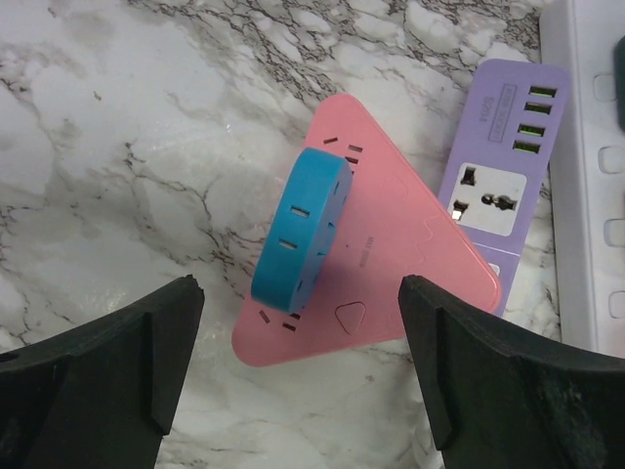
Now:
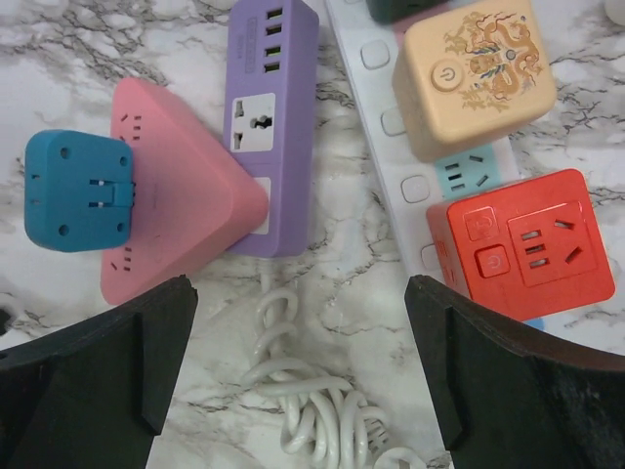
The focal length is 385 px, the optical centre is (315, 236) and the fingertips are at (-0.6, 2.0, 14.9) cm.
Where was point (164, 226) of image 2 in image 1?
[371, 292]
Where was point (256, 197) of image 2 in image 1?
[495, 287]
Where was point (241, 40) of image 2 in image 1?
[489, 103]
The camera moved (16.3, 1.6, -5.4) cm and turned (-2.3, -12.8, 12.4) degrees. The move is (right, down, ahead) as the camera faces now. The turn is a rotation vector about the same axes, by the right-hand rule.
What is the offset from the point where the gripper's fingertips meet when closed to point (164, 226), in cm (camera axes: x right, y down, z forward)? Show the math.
Same point in image 1: (371, 292)
Lens distortion: small
With the camera's turn undone = (371, 292) rotated by (2.3, 12.8, -12.4) degrees = (472, 256)
Parallax in x = 472 - 164 = 308 px
Pixels from centre = 472 - 315 = 157 px
Depth = (focal length * move right - pixels from centre * move ahead) / parallax = (385 * 16.3 - 157 * (-5.4)) / 308 = (6275.5 - (-847.8)) / 308 = 7123.3 / 308 = 23.1 cm
Right of the camera = (x - centre x) * depth / focal length = (164 - 315) * 23.1 / 385 = -9.1 cm
Down from the camera = (y - centre y) * depth / focal length = (226 - 236) * 23.1 / 385 = -0.6 cm
Offset = (right, down, depth) - fingertips = (-9.1, -0.6, 23.1) - (-0.6, 2.0, 14.9) = (-8.5, -2.6, 8.2) cm
Between the fingers? no
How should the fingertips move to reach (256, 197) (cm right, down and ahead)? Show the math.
Same point in image 1: (495, 287)
Lens distortion: small
With the camera's turn undone = (495, 287) rotated by (2.3, 12.8, -12.4) degrees = (619, 222)
Parallax in x = 619 - 256 = 363 px
Pixels from centre = 619 - 315 = 304 px
Depth = (focal length * move right - pixels from centre * move ahead) / parallax = (385 * 16.3 - 304 * (-5.4)) / 363 = (6275.5 - (-1641.6)) / 363 = 7917.1 / 363 = 21.8 cm
Right of the camera = (x - centre x) * depth / focal length = (256 - 315) * 21.8 / 385 = -3.3 cm
Down from the camera = (y - centre y) * depth / focal length = (197 - 236) * 21.8 / 385 = -2.2 cm
Offset = (right, down, depth) - fingertips = (-3.3, -2.2, 21.8) - (-0.6, 2.0, 14.9) = (-2.7, -4.2, 6.9) cm
Between the fingers? no
